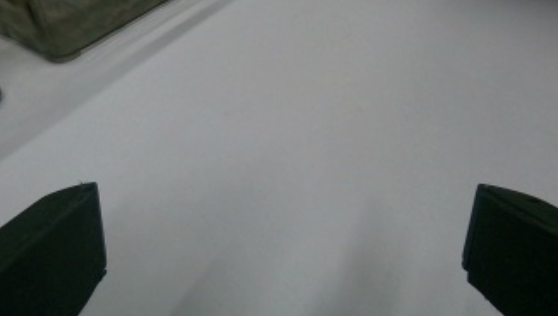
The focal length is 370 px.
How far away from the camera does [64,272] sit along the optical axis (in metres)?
0.071

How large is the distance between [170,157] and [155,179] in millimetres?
13

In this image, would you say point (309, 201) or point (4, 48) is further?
point (4, 48)

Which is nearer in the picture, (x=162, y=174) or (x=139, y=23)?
(x=162, y=174)

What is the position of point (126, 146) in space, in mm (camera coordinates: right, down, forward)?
(-67, -5, 157)

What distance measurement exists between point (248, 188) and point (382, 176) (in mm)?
59

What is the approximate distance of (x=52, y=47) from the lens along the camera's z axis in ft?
0.597

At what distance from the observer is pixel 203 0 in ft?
0.824

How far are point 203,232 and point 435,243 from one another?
0.287 feet

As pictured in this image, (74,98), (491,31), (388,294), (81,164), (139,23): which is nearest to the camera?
(388,294)

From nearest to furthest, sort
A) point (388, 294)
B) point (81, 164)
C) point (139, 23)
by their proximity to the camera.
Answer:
point (388, 294) < point (81, 164) < point (139, 23)

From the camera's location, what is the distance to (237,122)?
0.574ft

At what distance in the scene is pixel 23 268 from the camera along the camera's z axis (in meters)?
0.059

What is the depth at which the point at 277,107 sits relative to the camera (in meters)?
0.186

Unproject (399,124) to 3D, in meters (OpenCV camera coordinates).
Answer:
(0.059, -0.016, 0.188)

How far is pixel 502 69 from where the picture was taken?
23.6 centimetres

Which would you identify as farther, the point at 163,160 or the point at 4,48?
the point at 4,48

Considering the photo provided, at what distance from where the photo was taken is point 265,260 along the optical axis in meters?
0.130

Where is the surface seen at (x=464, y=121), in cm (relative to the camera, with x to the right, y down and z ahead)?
(9.4, -1.9, 19.7)

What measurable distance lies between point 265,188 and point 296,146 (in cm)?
2.8

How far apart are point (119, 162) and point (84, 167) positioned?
1.4 cm

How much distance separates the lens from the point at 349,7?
268 mm

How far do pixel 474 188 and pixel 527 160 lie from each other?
3.8 centimetres
